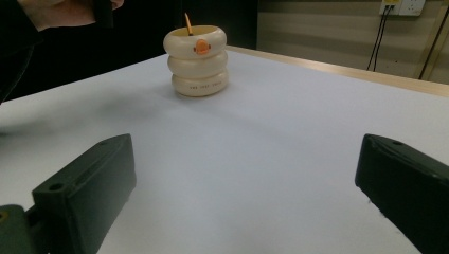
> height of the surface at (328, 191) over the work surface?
around 0.0 cm
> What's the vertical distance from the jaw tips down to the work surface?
around 10.1 cm
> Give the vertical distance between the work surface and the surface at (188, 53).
around 7.7 cm
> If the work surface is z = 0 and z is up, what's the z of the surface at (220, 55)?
around 6.2 cm
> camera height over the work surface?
around 17.1 cm
